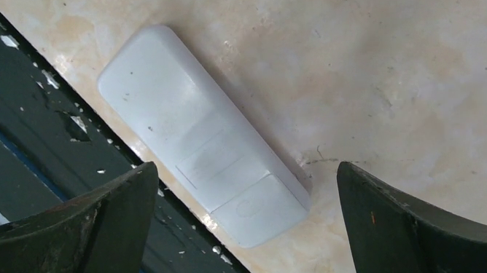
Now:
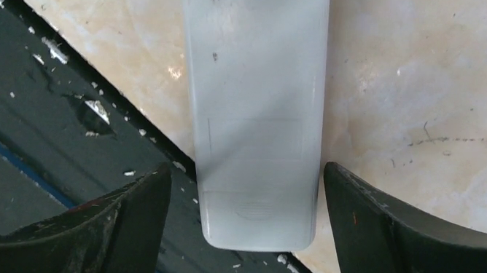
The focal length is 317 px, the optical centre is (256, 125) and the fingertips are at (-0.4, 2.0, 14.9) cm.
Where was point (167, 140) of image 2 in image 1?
[127, 148]
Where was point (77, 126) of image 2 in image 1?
[65, 134]
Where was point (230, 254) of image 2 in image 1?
[176, 241]
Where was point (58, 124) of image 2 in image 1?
[52, 132]
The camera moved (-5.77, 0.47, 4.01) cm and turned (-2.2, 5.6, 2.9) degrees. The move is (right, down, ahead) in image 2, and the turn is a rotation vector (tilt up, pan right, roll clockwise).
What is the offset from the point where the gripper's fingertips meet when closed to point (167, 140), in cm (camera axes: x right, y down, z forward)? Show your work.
Same point in image 1: (127, 148)
Lens distortion: small
Without the rotation = (127, 148) rotated by (2.2, -5.6, -2.9) degrees = (91, 144)
Parallax in x = 91 − 167 = -76 px
Pixels from centre = 91 − 256 = -165 px
Depth = (focal length × move right − pixels from centre × move ahead) / parallax = (317 × (-5.77) − (-165) × 4.01) / (-76) = (-1829.09 − (-661.65)) / (-76) = -1167.44 / (-76) = 15.4 cm
Right of the camera = (x − centre x) × depth / focal length = (167 − 256) × 15.4 / 317 = -4.3 cm
Down from the camera = (y − centre y) × depth / focal length = (140 − 125) × 15.4 / 317 = 0.7 cm
From the fingertips = (right, down, depth) − fingertips = (-4.3, 0.7, 15.4) − (-0.4, 2.0, 14.9) = (-3.9, -1.3, 0.5) cm
Would closing now pinch that exact spot? maybe
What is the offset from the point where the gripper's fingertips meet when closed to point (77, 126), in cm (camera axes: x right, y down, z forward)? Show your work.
Same point in image 1: (65, 134)
Lens distortion: small
Without the rotation = (65, 134) rotated by (2.2, -5.6, -2.9) degrees = (21, 133)
Parallax in x = 21 − 77 = -56 px
Pixels from centre = 21 − 256 = -235 px
Depth = (focal length × move right − pixels from centre × move ahead) / parallax = (317 × (-5.77) − (-235) × 4.01) / (-56) = (-1829.09 − (-942.35)) / (-56) = -886.74 / (-56) = 15.8 cm
Right of the camera = (x − centre x) × depth / focal length = (77 − 256) × 15.8 / 317 = -8.9 cm
Down from the camera = (y − centre y) × depth / focal length = (126 − 125) × 15.8 / 317 = 0.0 cm
From the fingertips = (right, down, depth) − fingertips = (-8.9, 0.0, 15.8) − (-0.4, 2.0, 14.9) = (-8.5, -2.0, 0.9) cm
Would closing now pinch that exact spot? no
